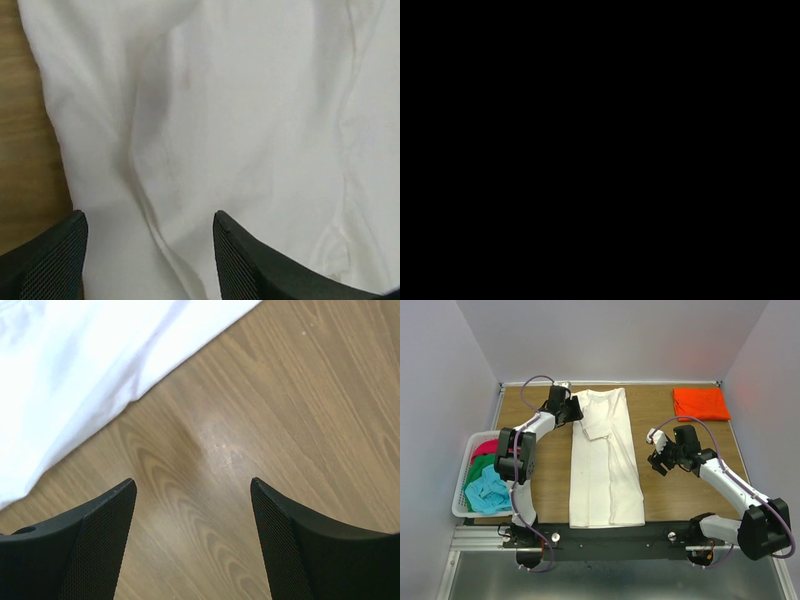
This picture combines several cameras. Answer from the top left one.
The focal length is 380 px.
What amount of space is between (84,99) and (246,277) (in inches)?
5.41

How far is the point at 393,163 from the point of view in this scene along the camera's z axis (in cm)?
29.5

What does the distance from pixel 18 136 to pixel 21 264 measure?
112 mm

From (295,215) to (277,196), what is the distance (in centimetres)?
1.9

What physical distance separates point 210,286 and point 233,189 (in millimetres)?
60

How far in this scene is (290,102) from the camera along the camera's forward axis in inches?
9.95

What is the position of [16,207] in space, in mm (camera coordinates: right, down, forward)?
(-93, 29, 181)

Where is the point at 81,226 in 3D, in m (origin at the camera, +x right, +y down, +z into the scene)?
(-0.044, 0.029, 0.136)

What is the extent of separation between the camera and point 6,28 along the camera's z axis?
17.9cm

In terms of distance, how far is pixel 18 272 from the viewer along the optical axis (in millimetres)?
81

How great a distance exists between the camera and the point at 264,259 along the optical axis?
94mm

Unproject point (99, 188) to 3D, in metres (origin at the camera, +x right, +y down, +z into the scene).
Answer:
(-0.054, 0.021, 0.198)

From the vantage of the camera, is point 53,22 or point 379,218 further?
point 379,218

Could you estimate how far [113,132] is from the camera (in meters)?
0.20

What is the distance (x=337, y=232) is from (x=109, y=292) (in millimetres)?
161

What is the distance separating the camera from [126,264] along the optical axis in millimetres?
203

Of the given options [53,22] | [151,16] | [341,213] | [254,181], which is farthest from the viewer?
[341,213]

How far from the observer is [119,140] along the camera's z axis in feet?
0.67

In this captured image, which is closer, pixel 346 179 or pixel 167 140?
pixel 167 140

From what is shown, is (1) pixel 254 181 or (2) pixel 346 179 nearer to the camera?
(1) pixel 254 181

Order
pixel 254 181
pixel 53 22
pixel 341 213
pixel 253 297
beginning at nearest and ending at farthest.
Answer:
1. pixel 253 297
2. pixel 53 22
3. pixel 254 181
4. pixel 341 213

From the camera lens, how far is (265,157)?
0.24 meters

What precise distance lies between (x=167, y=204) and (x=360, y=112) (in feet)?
0.52
